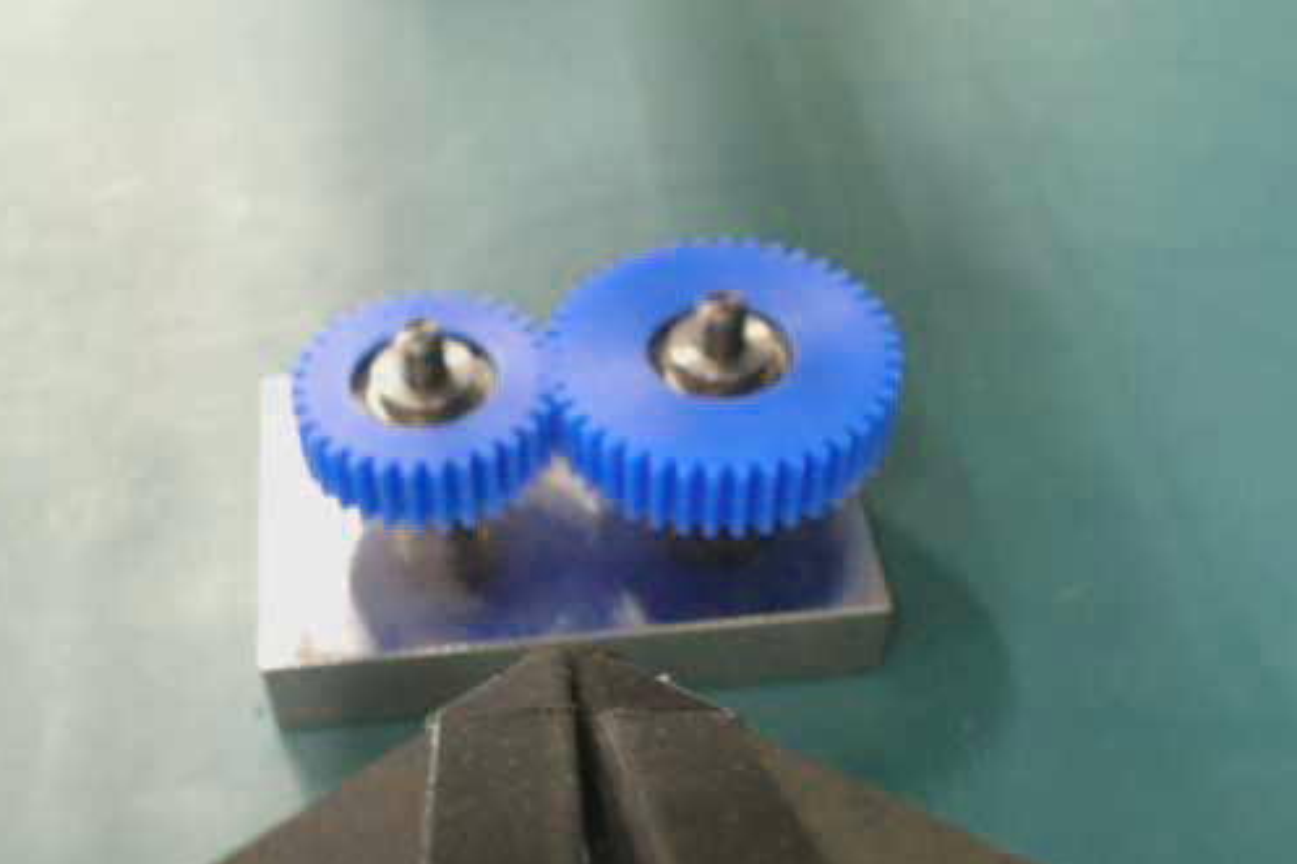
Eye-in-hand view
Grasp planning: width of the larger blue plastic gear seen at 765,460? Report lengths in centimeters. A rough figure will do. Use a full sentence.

To fit around the larger blue plastic gear seen at 765,460, the fingers should spread 8 cm.

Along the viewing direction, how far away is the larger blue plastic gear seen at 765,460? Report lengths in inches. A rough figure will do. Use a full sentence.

The distance from the camera to the larger blue plastic gear seen at 765,460 is 15 in.

